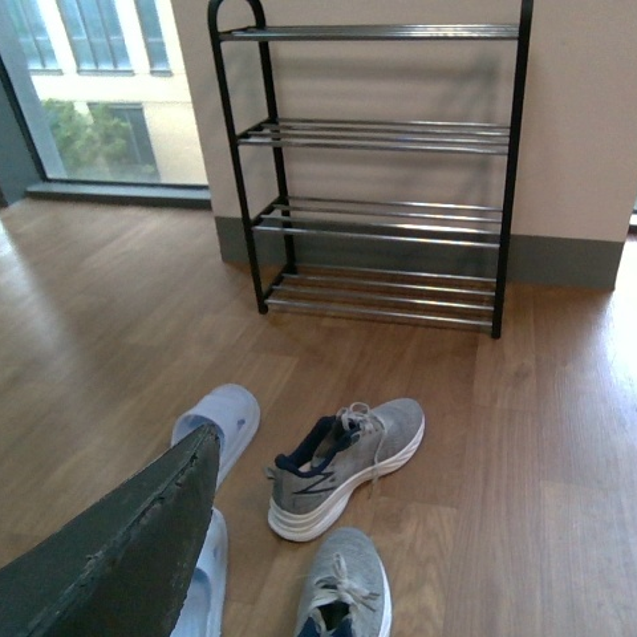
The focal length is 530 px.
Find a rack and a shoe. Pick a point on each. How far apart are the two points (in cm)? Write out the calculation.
Rack: pixel (402, 295), depth ≈ 115.3 cm
Shoe: pixel (356, 445), depth ≈ 68.4 cm
Gap across the image ≈ 23.0 cm
Depth gap = 115.3 - 68.4 = 46.9 cm
Straight-line distance = √(gap across the image² + depth gap²) = √(23.0² + 46.9²) = 52.2 cm
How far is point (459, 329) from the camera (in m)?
1.03
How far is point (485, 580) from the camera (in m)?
0.61
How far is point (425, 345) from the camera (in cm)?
99.1
